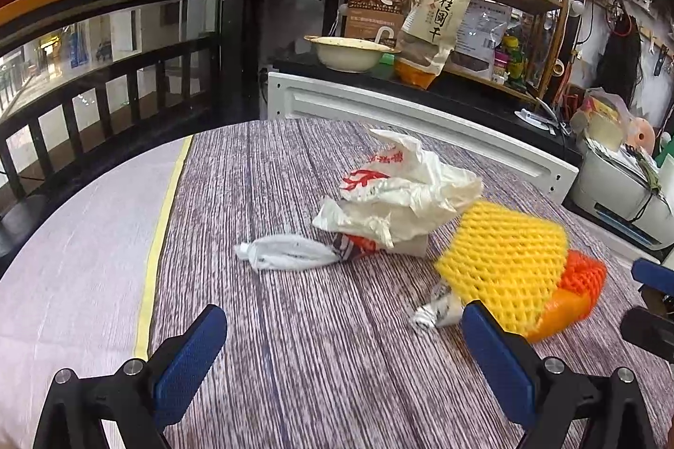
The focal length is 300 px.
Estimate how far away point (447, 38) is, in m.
0.513
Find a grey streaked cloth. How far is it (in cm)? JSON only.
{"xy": [296, 379], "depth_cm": 16.3}
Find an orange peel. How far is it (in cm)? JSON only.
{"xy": [559, 317], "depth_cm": 16.2}
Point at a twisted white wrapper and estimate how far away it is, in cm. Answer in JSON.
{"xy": [286, 255], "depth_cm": 23.2}
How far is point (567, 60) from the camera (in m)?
0.590
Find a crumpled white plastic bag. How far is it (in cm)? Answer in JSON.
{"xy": [406, 193], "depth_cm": 18.7}
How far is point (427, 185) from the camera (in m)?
0.186
